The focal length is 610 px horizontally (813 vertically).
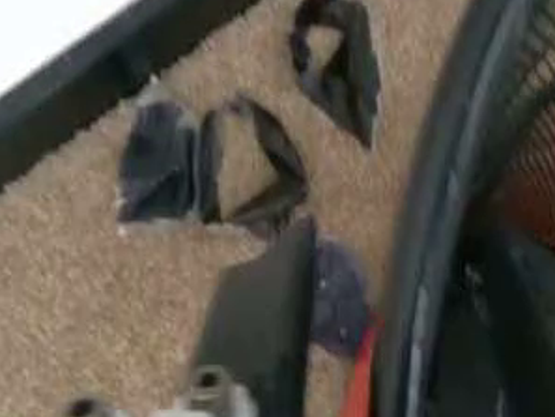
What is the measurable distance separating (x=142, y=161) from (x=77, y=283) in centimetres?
6.2

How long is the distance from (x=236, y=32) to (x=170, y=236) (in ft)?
0.33

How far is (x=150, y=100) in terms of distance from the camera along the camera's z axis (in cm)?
36.6

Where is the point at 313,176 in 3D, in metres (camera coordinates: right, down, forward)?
(0.022, -0.013, 0.359)

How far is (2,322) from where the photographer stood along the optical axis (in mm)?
341

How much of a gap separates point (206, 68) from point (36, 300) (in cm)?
13.6

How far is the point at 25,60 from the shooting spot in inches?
10.91

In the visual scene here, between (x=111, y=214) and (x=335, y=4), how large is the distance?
16.0 cm

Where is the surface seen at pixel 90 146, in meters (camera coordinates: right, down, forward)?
(-0.104, -0.025, 0.361)

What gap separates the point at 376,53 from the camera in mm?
374

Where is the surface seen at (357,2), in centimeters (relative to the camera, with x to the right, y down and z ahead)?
(5.1, -9.4, 37.6)

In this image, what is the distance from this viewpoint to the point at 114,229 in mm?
352

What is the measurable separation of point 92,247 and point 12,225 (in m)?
0.04

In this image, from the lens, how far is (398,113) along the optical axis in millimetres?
367

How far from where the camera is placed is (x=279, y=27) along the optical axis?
1.229 feet

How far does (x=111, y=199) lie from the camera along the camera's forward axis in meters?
0.35

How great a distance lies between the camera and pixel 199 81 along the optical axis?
0.37 meters

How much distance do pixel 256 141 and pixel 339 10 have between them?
78mm
